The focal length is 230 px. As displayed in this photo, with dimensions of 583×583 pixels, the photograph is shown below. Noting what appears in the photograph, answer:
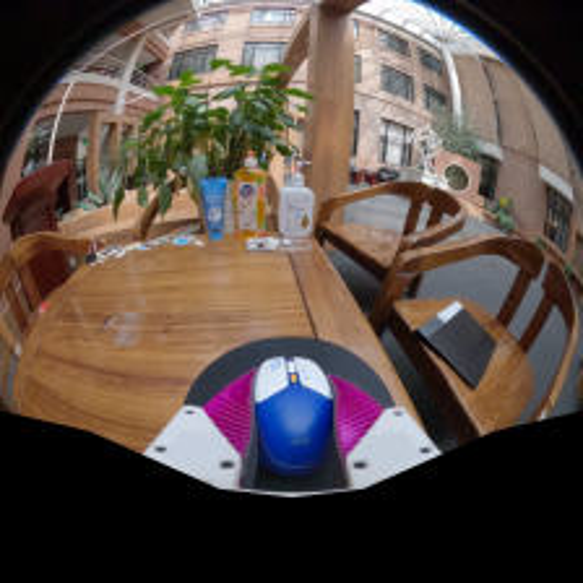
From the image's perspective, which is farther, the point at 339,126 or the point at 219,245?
the point at 339,126

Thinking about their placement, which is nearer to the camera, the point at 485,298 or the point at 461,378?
the point at 461,378

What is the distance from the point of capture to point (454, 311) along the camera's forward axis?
0.592 m

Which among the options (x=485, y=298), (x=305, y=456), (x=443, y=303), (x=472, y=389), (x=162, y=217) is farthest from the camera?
(x=485, y=298)

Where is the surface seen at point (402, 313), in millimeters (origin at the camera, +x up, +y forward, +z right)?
(-64, 590, 311)

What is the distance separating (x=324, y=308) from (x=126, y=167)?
22.022ft

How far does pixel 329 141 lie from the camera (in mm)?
1332

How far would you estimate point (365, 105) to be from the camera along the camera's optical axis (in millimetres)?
4577

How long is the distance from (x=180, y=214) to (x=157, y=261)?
3.834 feet

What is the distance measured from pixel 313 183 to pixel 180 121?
3.443 ft

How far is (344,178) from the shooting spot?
4.893 feet

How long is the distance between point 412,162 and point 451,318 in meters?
7.185

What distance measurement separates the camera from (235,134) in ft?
2.282

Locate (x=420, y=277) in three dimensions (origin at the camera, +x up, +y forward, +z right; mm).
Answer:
(85, 1263, 802)

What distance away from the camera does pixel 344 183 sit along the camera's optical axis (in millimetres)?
1513

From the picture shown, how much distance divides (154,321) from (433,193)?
1.374m

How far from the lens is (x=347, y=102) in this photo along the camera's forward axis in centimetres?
114.6

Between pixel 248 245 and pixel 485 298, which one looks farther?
pixel 485 298

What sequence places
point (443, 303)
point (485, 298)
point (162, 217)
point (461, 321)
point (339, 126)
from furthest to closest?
point (485, 298) → point (339, 126) → point (162, 217) → point (443, 303) → point (461, 321)

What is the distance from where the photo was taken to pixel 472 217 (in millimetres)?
4695

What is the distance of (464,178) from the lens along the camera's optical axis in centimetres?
488.9

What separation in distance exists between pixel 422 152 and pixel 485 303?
5088mm

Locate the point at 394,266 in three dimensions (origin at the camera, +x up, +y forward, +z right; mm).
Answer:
(72, 630, 305)
